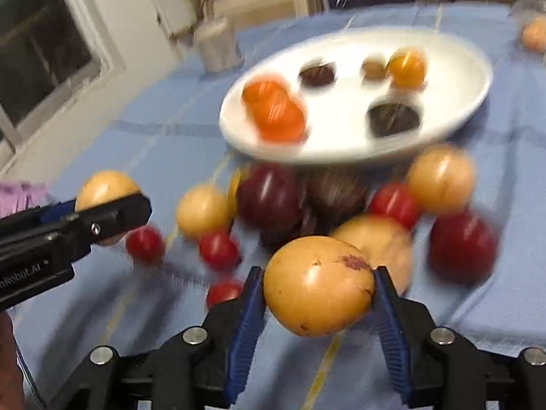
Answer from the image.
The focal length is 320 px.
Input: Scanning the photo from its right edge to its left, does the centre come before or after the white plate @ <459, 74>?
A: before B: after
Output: B: after
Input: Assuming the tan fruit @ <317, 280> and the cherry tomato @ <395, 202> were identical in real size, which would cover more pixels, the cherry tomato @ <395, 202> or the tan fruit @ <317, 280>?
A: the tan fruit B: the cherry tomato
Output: A: the tan fruit
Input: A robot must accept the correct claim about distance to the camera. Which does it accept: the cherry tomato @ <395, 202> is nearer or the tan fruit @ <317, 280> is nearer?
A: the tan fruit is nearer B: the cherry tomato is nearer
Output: A: the tan fruit is nearer
